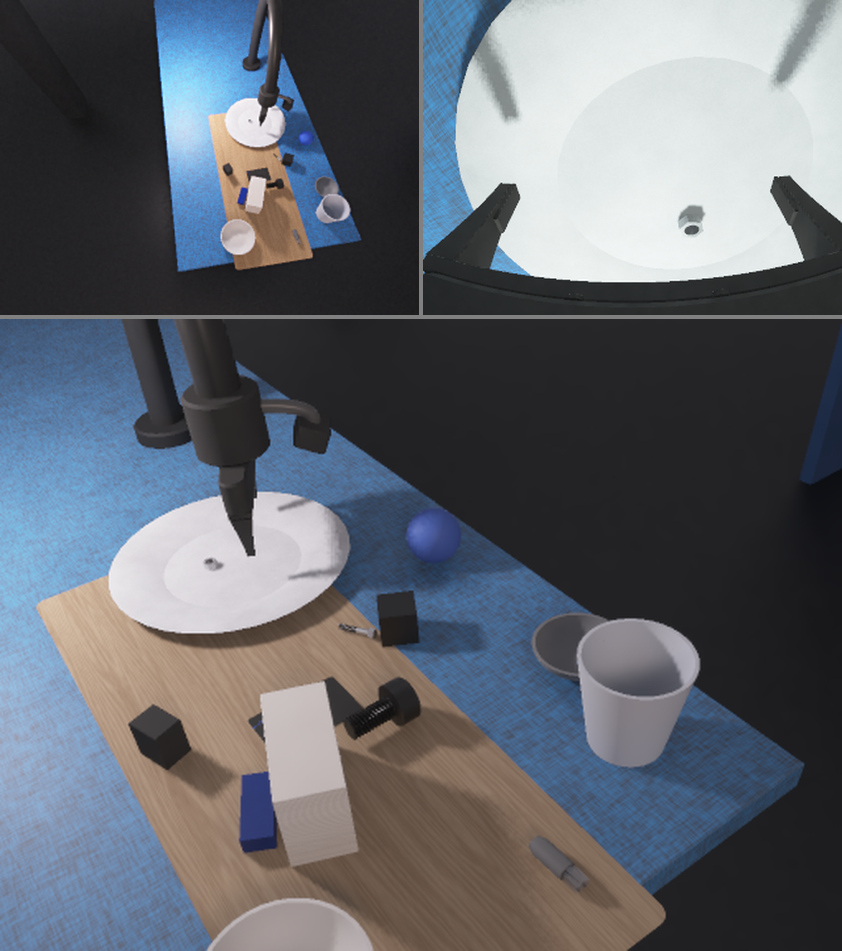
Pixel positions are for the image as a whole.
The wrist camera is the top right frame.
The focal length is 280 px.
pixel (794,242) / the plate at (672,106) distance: 13.6 cm
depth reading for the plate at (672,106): 12.2 cm
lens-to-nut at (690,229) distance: 16.1 cm
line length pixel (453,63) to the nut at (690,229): 15.8 cm
